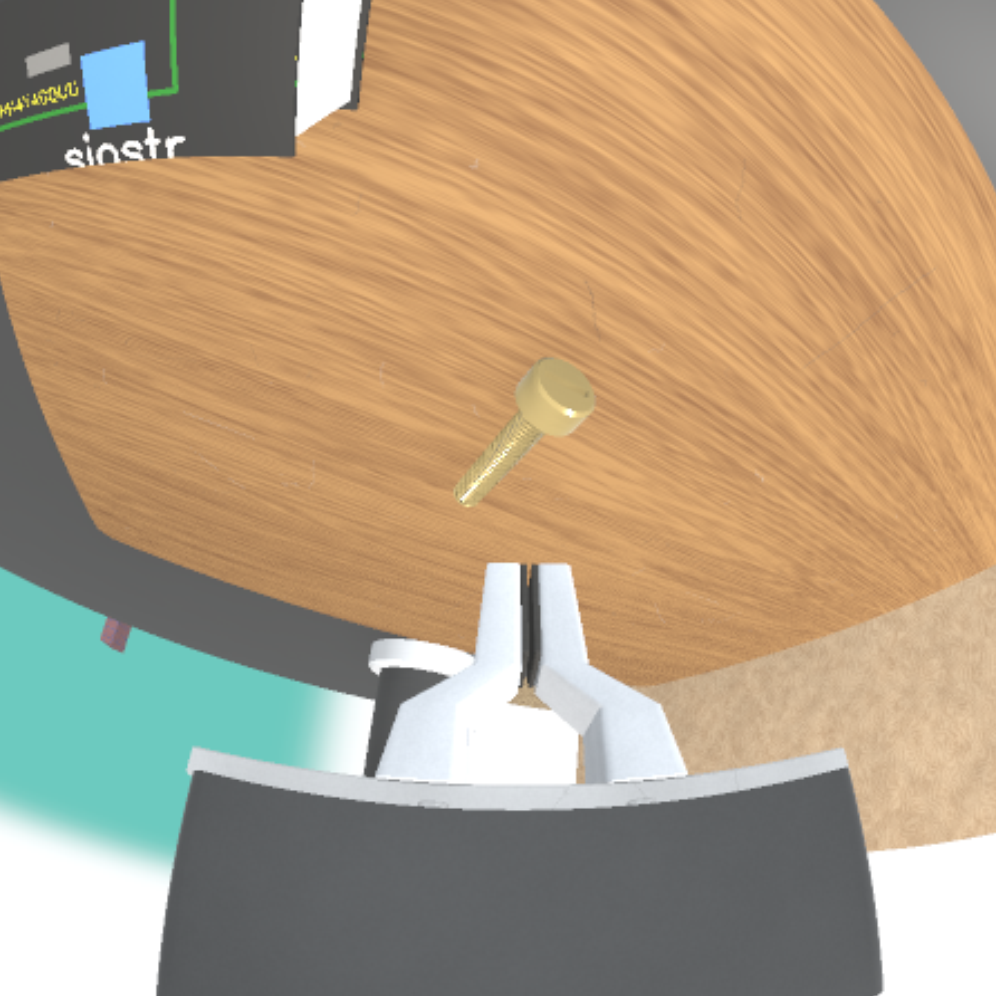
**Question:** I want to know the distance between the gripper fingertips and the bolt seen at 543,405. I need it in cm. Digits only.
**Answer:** 4.3

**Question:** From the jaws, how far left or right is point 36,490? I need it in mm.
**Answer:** left: 316

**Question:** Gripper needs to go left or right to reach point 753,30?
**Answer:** right

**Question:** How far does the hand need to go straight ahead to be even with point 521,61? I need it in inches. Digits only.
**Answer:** 1.2

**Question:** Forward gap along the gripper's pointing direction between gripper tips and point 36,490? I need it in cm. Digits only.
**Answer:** 9.6

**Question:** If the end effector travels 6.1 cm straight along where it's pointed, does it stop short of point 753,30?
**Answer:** no

